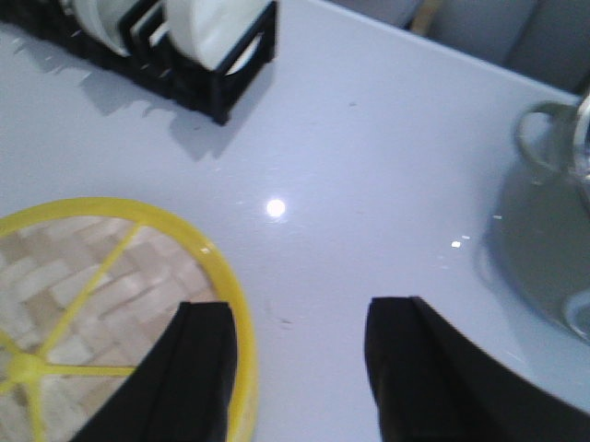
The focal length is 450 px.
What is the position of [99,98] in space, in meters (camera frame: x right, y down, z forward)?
(-0.213, -0.123, 0.505)

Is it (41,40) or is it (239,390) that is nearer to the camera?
(239,390)

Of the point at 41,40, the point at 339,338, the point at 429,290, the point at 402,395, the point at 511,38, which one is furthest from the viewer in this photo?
the point at 511,38

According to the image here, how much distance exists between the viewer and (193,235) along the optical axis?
0.286 meters

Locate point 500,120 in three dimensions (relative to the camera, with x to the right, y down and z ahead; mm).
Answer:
(242, -105, 532)

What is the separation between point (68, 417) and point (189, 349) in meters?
0.176

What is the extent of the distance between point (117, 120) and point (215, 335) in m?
0.451

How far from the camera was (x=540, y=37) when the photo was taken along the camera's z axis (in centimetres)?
62.3

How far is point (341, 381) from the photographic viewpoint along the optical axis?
0.393 m

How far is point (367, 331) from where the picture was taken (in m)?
0.110

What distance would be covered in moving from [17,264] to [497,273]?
1.329 feet

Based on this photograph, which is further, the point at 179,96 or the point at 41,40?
the point at 41,40

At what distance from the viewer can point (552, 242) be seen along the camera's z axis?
1.186ft

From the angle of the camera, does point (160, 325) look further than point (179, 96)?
No

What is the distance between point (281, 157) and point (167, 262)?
0.244m

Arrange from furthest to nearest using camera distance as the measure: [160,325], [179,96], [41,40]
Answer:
[41,40] → [179,96] → [160,325]

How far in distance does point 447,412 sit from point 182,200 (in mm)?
409

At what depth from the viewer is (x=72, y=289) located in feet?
0.834

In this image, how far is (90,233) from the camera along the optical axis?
0.277 m

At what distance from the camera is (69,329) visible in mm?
242

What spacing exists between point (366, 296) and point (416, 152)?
17.8 centimetres

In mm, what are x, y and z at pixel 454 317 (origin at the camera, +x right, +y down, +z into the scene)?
(152, 100, 427)

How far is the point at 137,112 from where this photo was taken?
50.1 centimetres
